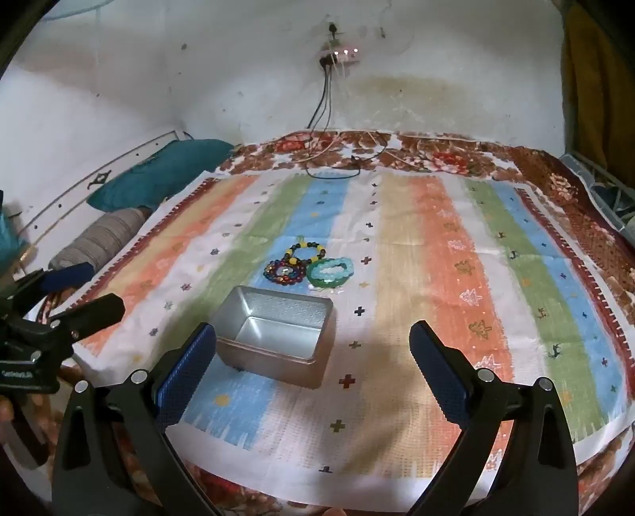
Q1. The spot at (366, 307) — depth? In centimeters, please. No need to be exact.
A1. 35cm

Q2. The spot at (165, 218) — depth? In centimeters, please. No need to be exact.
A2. 70cm

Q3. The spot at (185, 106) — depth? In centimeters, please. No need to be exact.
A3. 104cm

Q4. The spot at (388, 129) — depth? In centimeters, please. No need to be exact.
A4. 93cm

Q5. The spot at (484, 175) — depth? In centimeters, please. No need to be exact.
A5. 69cm

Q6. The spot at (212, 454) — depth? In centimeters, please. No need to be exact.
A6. 18cm

